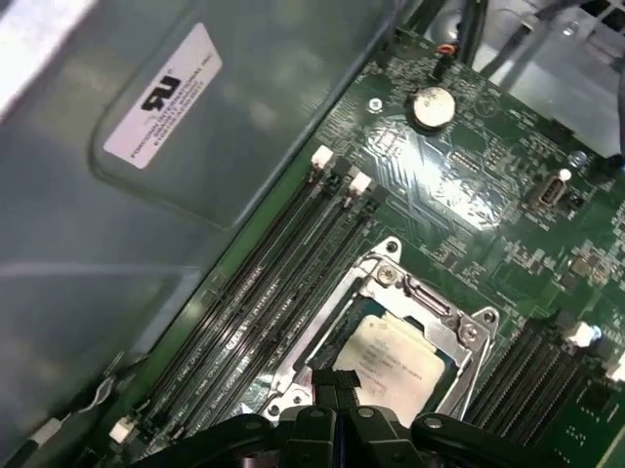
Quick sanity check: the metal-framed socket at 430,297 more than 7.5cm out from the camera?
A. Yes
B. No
A.
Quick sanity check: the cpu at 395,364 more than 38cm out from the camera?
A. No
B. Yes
A.
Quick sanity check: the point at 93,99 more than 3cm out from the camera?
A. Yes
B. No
A.
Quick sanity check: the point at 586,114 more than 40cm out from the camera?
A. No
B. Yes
A.
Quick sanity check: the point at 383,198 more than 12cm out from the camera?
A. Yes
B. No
A.
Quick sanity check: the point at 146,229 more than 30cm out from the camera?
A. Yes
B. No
B.
